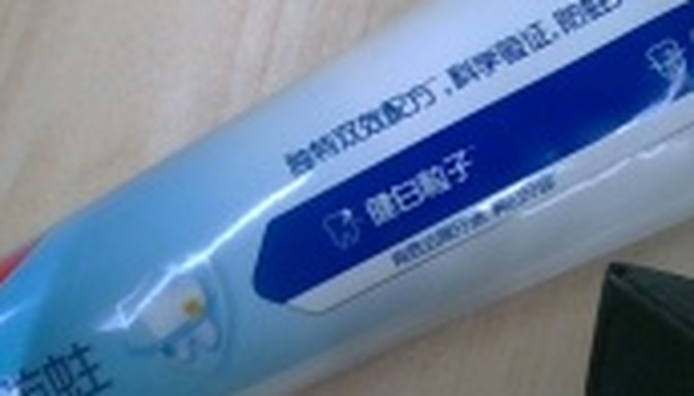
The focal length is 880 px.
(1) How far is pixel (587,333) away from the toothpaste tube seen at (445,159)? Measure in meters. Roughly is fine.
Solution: 0.05
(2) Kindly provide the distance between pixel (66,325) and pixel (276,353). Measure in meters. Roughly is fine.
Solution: 0.03
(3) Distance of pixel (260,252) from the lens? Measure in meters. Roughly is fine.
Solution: 0.12
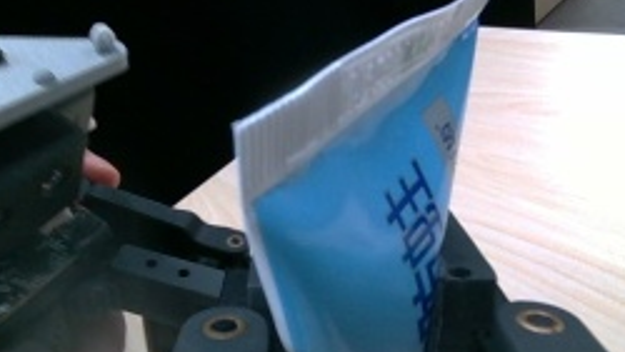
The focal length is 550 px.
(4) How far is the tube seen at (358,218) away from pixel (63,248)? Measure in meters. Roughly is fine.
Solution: 0.11
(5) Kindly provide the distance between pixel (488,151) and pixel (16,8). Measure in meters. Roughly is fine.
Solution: 0.84
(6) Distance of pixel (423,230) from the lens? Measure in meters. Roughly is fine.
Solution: 0.07
